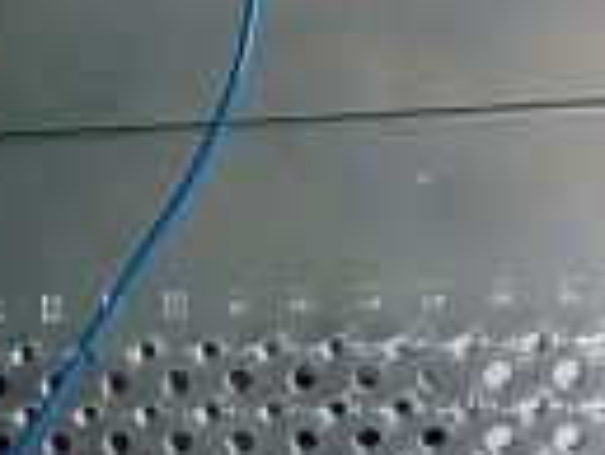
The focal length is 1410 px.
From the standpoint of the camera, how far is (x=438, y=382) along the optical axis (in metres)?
0.446

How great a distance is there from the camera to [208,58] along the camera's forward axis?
44.2 cm

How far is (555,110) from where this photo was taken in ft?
1.443

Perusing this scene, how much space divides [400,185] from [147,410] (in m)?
0.106

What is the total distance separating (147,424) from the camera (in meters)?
0.447

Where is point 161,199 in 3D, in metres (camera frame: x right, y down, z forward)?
(-0.044, -0.009, 0.444)

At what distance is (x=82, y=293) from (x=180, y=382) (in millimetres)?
43

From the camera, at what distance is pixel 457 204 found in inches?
17.37

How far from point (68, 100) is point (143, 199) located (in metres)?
0.039

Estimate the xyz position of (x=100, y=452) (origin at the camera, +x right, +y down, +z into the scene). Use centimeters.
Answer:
(-6.4, 7.2, 44.8)

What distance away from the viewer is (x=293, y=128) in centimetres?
44.2

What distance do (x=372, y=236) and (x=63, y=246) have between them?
97mm

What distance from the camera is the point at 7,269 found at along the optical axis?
1.465 feet

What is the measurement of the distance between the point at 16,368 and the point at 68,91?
9.0 cm

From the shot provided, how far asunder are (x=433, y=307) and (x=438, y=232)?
2.3cm

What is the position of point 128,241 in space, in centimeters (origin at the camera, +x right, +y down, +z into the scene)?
(-5.5, 0.4, 44.5)

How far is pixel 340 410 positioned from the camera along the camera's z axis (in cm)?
45.0

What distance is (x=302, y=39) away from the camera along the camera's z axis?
440 millimetres
